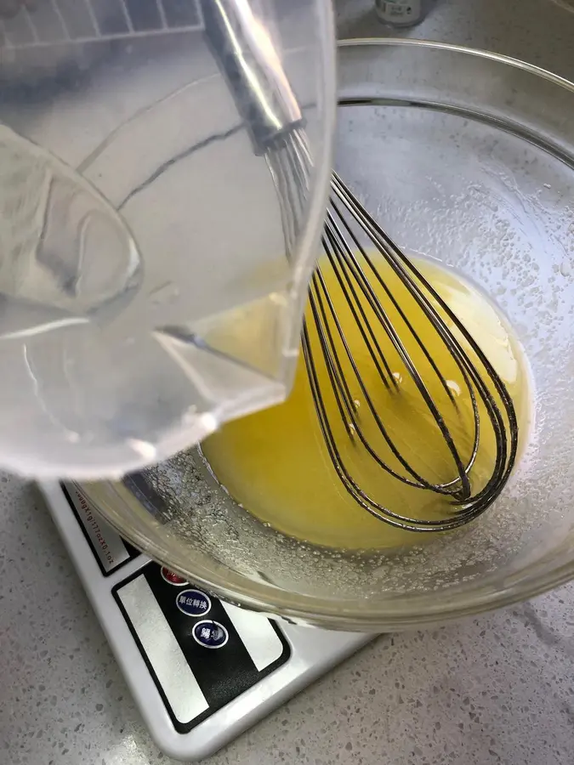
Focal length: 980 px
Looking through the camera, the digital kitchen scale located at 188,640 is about 45 cm away.
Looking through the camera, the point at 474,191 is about 54 cm away.
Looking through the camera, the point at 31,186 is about 40 cm away.
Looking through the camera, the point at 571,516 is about 44 cm away.
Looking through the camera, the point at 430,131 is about 54 cm away.
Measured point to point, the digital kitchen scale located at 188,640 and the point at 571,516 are 18 cm apart.
